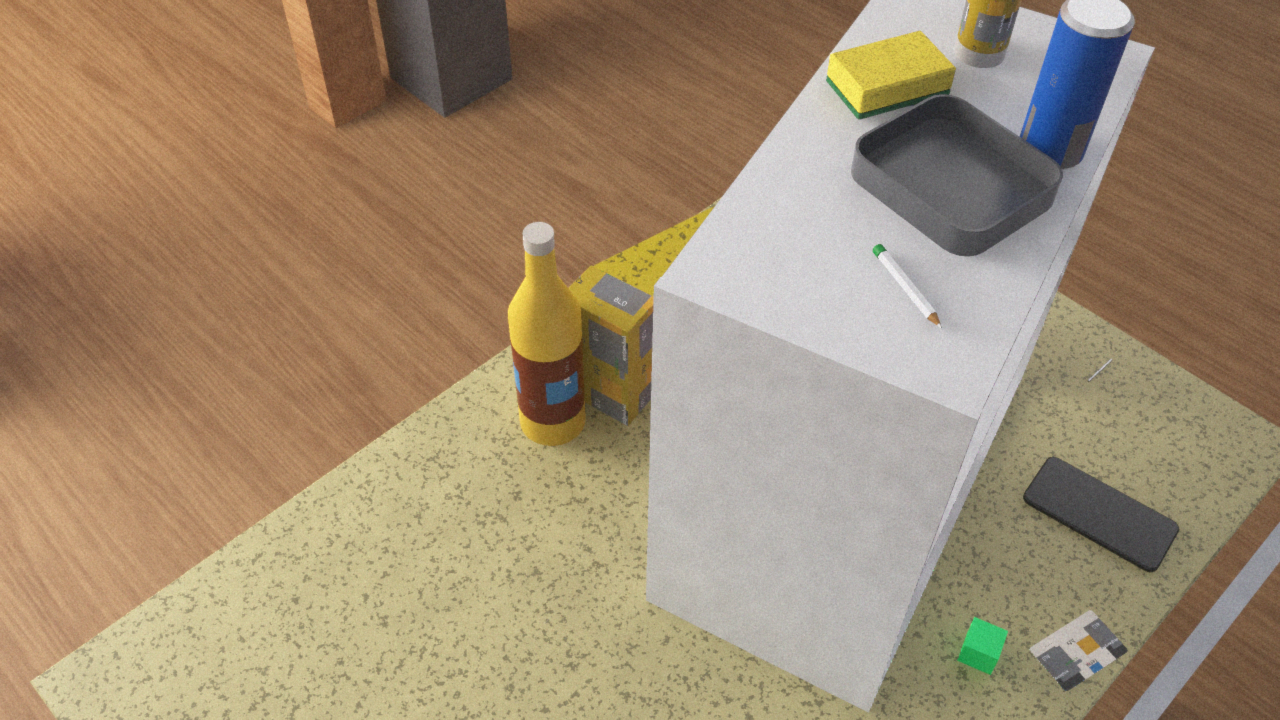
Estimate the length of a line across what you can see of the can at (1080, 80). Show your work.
Physical size: about 5.2 cm
Edge pixels: (1042, 66), (1108, 91)
Apparent size = sqrt((1108 - 1042)^2 + (91 - 66)^2) = 71 px
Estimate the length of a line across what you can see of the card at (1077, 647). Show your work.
Physical size: about 5.3 cm
Edge pixels: (1063, 627), (1094, 673)
Apparent size = sqrt((1094 - 1063)^2 + (673 - 627)^2) = 55 px
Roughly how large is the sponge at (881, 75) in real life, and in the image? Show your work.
Physical size: about 9.7 cm
Edge pixels: (834, 89), (946, 58)
Apparent size = sqrt((946 - 834)^2 + (89 - 58)^2) = 116 px
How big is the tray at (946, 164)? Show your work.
Physical size: about 14.2 cm
Edge pixels: (888, 120), (1025, 224)
Apparent size = sqrt((1025 - 888)^2 + (224 - 120)^2) = 172 px
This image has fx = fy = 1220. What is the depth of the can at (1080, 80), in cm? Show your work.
Distance from the camera = focal length * physical size / apparent size = 1220 * 5.2 / 71 = 89.4 cm
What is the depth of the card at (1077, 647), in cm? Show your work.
Distance from the camera = focal length * physical size / apparent size = 1220 * 5.3 / 55 = 117.6 cm
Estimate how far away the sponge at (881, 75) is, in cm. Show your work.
Distance from the camera = focal length * physical size / apparent size = 1220 * 9.7 / 116 = 102.0 cm
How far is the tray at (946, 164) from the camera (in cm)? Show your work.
Distance from the camera = focal length * physical size / apparent size = 1220 * 14.2 / 172 = 100.7 cm
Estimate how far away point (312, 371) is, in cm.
229.6
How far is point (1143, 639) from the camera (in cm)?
123.7
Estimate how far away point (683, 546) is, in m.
1.141
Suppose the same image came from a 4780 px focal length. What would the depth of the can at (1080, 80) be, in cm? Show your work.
Distance from the camera = focal length * physical size / apparent size = 4780 * 5.2 / 71 = 350.1 cm
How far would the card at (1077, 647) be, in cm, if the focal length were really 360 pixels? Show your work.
Distance from the camera = focal length * physical size / apparent size = 360 * 5.3 / 55 = 34.7 cm
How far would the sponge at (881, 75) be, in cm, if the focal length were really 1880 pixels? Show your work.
Distance from the camera = focal length * physical size / apparent size = 1880 * 9.7 / 116 = 157.2 cm
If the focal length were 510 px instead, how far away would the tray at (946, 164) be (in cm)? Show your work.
Distance from the camera = focal length * physical size / apparent size = 510 * 14.2 / 172 = 42.1 cm
